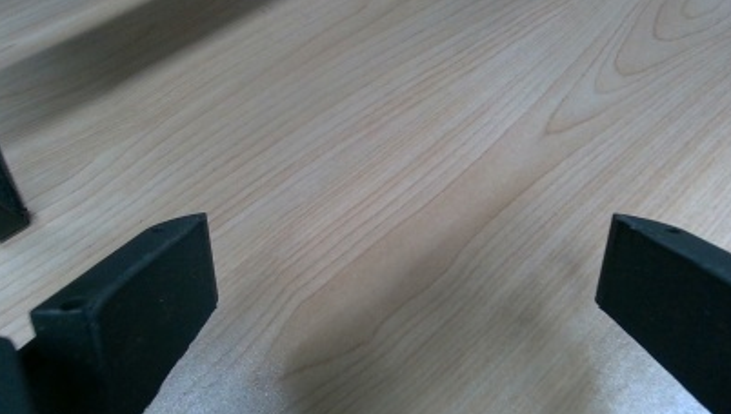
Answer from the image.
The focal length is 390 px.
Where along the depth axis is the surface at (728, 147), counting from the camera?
Around 126 millimetres.
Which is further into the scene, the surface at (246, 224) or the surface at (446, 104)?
The farther one is the surface at (446, 104).
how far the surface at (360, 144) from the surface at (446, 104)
It comes to 37 millimetres.
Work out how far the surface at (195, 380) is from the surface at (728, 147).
175 millimetres
